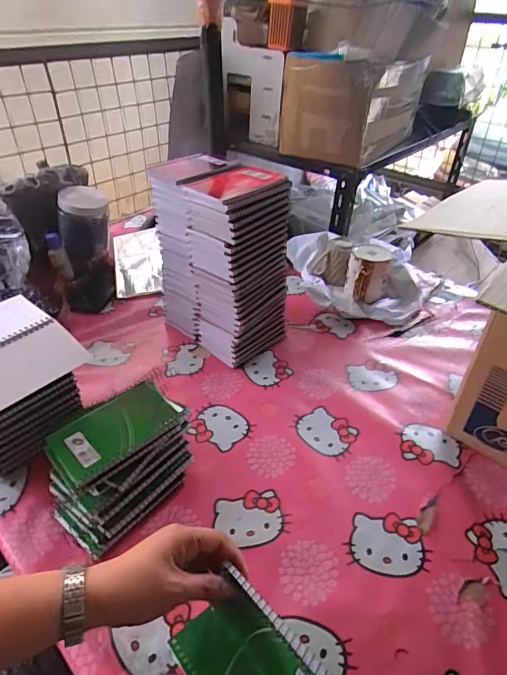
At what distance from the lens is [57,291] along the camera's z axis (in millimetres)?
808

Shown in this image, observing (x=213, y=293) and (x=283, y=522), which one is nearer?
(x=283, y=522)

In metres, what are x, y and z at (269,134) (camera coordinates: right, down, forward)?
(0.042, -0.546, 1.168)

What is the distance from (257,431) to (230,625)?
244mm

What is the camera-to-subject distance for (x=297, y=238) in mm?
1018

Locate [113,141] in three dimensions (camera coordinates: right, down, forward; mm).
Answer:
(-351, -495, 1093)

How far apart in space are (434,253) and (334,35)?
0.808 metres

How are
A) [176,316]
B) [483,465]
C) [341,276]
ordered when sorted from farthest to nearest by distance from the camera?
[341,276] > [176,316] > [483,465]

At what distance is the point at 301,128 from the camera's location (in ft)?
3.398

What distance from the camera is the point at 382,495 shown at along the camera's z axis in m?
0.538

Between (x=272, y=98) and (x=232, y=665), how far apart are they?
1145 millimetres

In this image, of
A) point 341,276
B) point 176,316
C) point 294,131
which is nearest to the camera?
point 176,316

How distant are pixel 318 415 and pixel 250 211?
0.307 meters

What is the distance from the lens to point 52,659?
46.4 centimetres

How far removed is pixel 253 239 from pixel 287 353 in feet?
0.728

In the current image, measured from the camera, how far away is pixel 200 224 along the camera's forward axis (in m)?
0.601

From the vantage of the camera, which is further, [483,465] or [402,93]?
[402,93]

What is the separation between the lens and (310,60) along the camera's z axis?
97.5cm

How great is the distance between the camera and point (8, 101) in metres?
0.871

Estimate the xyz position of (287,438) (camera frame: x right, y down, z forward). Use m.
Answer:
(0.047, 0.140, 0.604)

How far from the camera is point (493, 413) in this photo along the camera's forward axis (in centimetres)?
54.8

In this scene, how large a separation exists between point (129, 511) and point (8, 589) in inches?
6.11

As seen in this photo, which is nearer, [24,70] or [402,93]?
[24,70]
